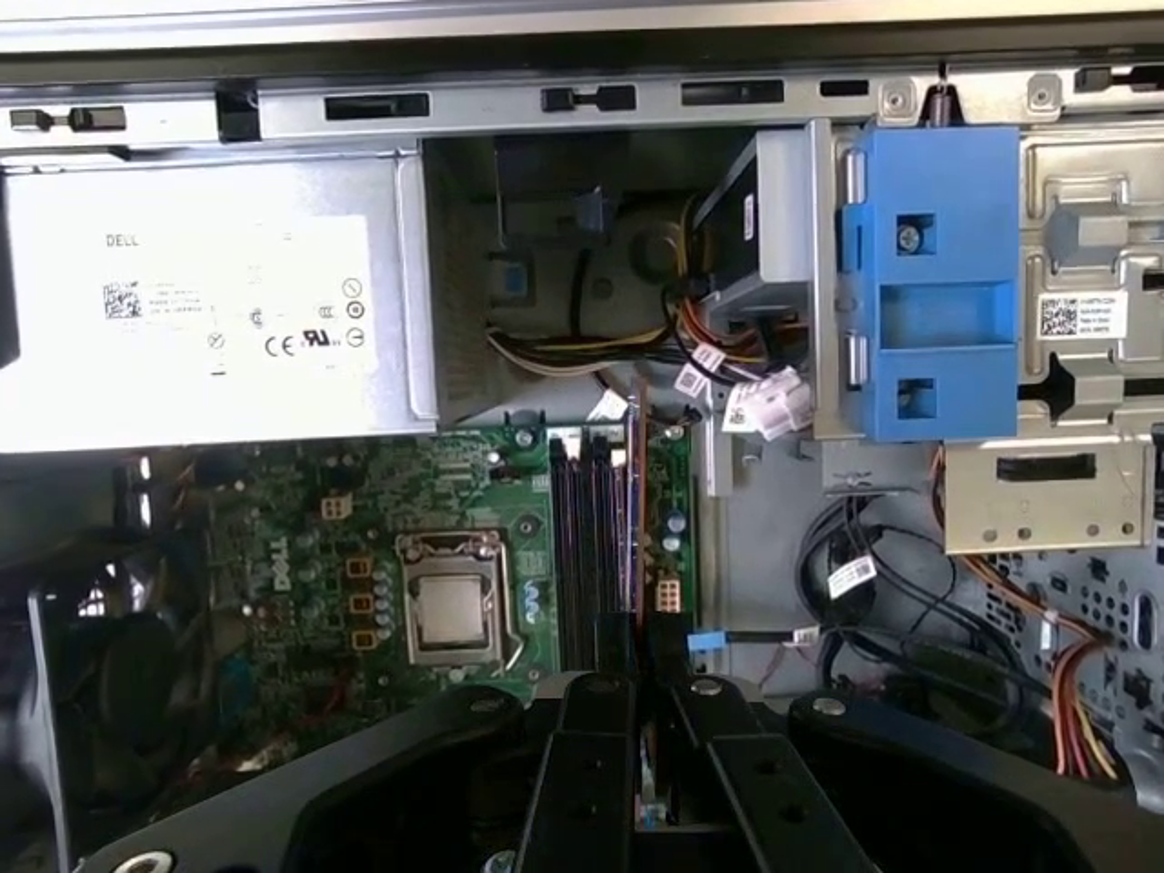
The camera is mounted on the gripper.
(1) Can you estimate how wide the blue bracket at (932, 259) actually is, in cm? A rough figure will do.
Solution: Looks like 4 centimeters.
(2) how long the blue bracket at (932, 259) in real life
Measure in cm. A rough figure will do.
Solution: About 8 centimeters, I think.
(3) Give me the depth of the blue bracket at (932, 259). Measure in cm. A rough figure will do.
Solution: I'd say 19 centimeters.
